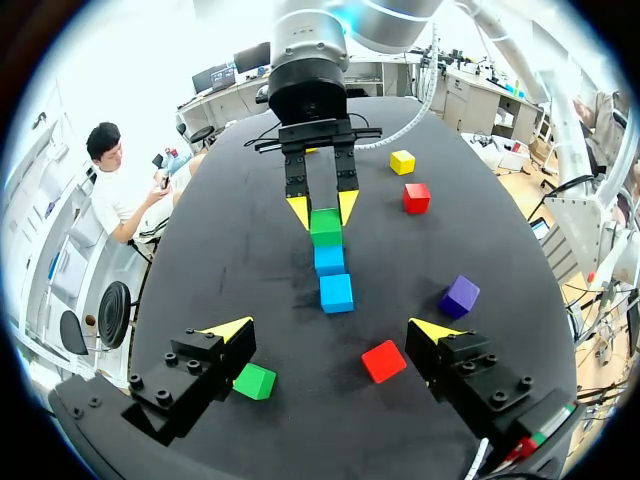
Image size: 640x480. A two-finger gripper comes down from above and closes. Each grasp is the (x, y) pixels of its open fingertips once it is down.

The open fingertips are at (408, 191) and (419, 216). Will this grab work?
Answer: Yes

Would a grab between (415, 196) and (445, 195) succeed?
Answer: No

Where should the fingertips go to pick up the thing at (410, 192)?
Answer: [[397, 203], [431, 202]]

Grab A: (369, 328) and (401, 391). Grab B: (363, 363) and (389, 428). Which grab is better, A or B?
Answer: A

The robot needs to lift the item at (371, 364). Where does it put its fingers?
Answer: [[356, 376], [404, 348]]

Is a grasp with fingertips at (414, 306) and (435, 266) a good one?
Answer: No

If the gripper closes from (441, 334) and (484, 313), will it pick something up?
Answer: No

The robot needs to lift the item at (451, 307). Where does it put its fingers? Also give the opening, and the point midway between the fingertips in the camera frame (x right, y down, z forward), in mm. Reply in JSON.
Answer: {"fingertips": [[437, 286], [472, 313]], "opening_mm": 54, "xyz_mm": [139, 61, 196]}

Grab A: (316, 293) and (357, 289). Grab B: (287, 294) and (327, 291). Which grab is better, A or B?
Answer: A

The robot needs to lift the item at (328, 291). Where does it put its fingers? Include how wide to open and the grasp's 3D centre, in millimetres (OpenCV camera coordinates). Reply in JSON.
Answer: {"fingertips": [[313, 300], [362, 295]], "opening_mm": 52, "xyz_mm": [8, 56, 218]}

